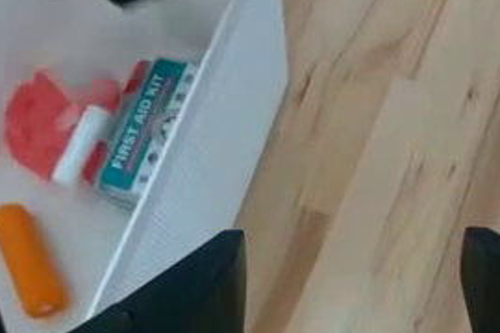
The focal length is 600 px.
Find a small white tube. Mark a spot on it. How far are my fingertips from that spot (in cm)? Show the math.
Where the fingertips would meet: at (360, 256), depth ≈ 11.0 cm
Small white tube: at (91, 126), depth ≈ 54.6 cm
Ahead = object depth - fingertip depth = 54.6 - 11.0 = 43.6 cm
Right of the fingertips ≈ -20.4 cm
Down from the fingertips ≈ -4.2 cm
Distance = √(ahead² + right² + down²) = √(43.6² + (-20.4)² + (-4.2)²) = 48.3 cm
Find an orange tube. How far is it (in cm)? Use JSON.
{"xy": [37, 283], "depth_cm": 50.8}
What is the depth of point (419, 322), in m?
0.47
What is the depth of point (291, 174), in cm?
55.7
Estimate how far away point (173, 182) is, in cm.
36.5
